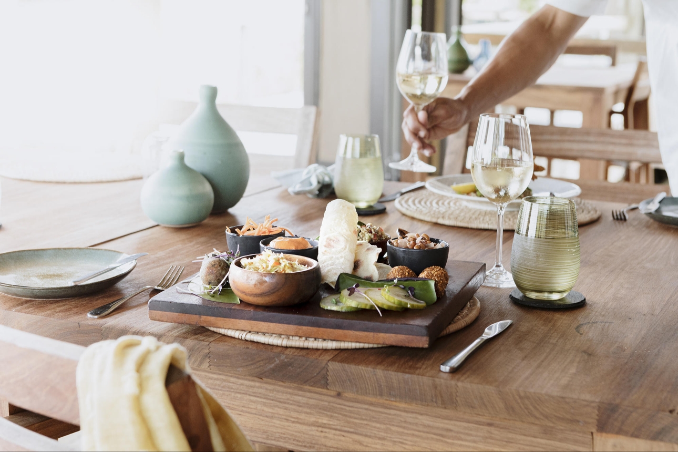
(1) Estimate the distance from the camera to the teal ceramic vase at pixel (213,151). Report lengths in cm. Digits only.
Solution: 175
(2) What is the longest dimension of the teal ceramic vase at pixel (213,151) in cm? Digits only.
Solution: 20
(3) how wide the green ribbed tumbler at pixel (546,248) is in cm? Digits only.
Solution: 8
